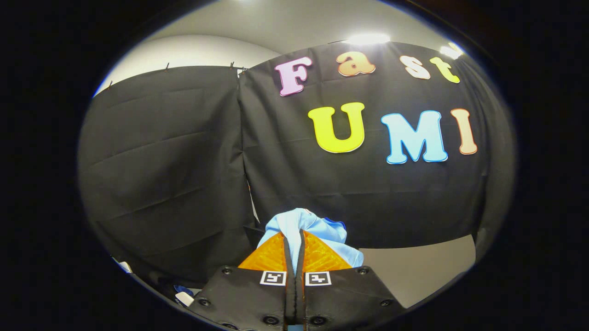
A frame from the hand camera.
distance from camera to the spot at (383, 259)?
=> 39.0 centimetres
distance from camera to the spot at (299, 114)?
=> 86.9 centimetres
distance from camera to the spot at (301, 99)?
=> 84.1 centimetres
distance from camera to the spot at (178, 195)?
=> 63.4 centimetres
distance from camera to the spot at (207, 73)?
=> 71.4 centimetres
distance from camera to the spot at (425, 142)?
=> 57.7 centimetres
